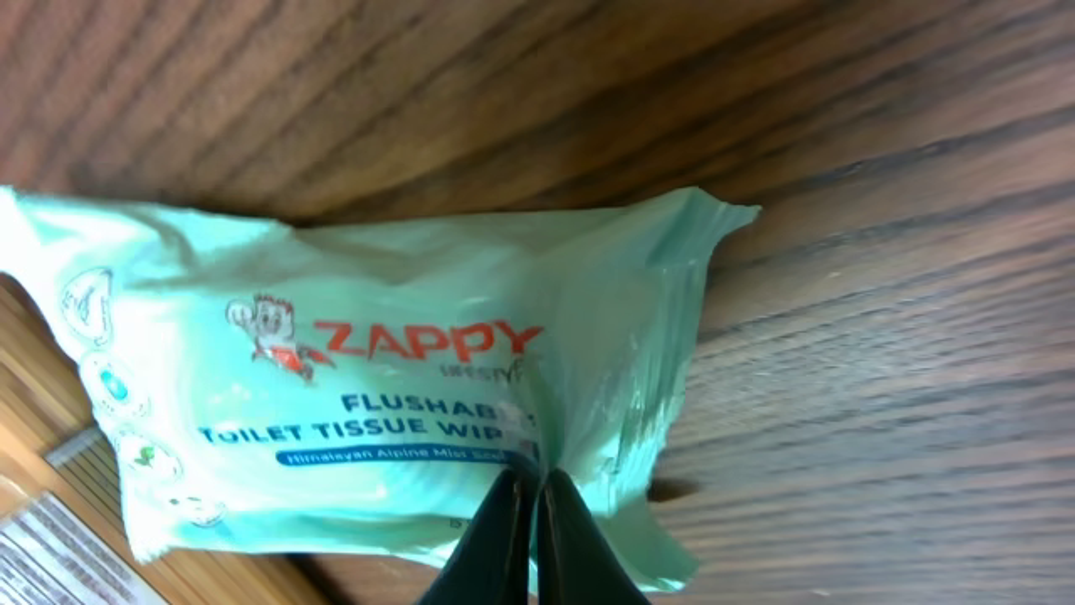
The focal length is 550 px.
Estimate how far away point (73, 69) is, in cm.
10.2
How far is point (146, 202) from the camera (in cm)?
11.3
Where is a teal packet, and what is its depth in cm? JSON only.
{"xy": [330, 367], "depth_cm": 9.0}
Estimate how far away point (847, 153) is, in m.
0.07
